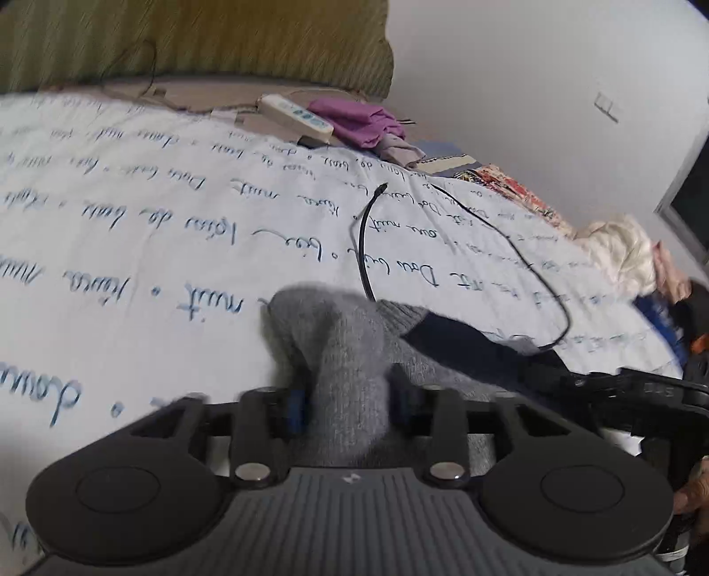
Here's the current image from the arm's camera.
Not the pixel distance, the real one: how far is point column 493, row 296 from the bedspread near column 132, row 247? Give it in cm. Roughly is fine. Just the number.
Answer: 29
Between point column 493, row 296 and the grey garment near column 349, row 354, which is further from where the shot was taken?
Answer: point column 493, row 296
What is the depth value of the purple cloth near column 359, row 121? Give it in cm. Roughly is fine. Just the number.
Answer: 66
